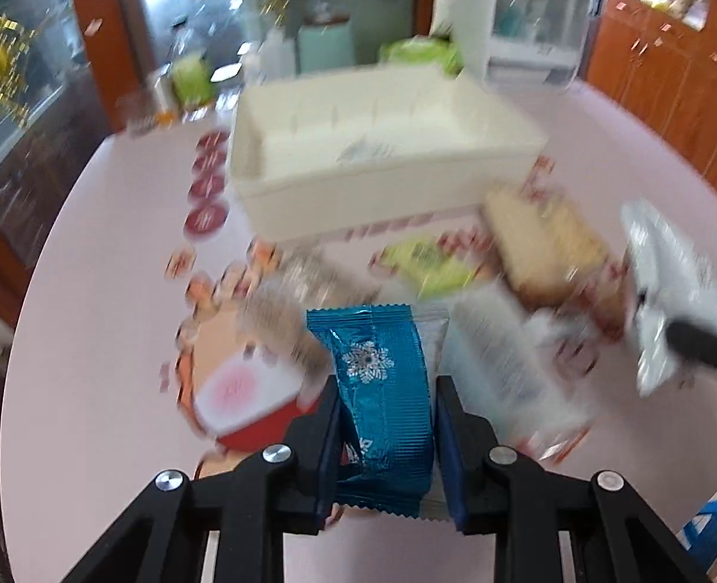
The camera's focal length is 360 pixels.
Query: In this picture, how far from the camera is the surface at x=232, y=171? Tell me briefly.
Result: Approximately 0.303 m.
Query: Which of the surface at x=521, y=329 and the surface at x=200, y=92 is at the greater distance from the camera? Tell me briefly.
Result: Probably the surface at x=200, y=92.
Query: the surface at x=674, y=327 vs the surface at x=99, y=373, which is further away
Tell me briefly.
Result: Looks like the surface at x=99, y=373.
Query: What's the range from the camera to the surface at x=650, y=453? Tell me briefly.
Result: It's 0.209 m away.
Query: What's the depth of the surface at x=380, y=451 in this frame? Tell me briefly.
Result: Estimated at 0.092 m.
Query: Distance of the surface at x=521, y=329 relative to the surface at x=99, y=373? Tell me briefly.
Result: Approximately 0.381 m.
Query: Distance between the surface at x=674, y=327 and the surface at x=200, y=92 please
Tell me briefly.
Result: Somewhere around 0.722 m.
